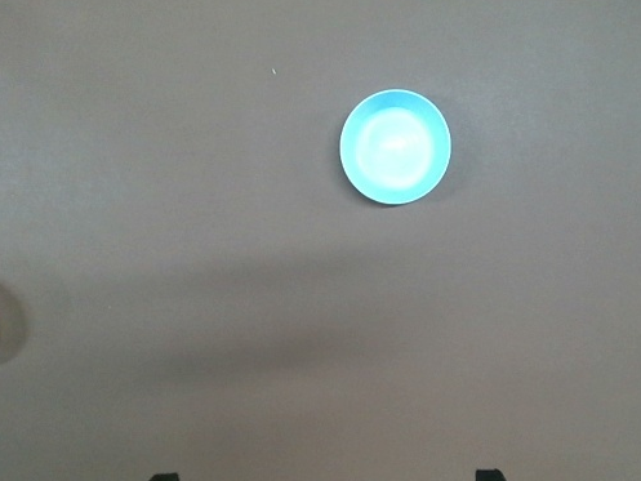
Q: Teleop here, how wide is the blue bowl @ 394,134 so I can set the jaws, in inches? Just the number.
A: 4.8
Q: Give me the depth of the blue bowl @ 394,134. (Unit: inches) Just the number.
A: 22.6
